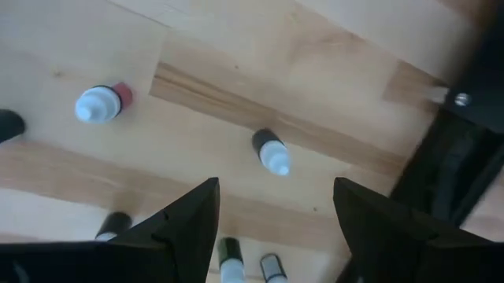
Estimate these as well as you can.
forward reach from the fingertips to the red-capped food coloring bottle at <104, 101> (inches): 1.1
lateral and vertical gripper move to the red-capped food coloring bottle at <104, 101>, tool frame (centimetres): left 8.4, up 3.1
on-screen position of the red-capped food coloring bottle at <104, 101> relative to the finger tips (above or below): above
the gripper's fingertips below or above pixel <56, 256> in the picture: above
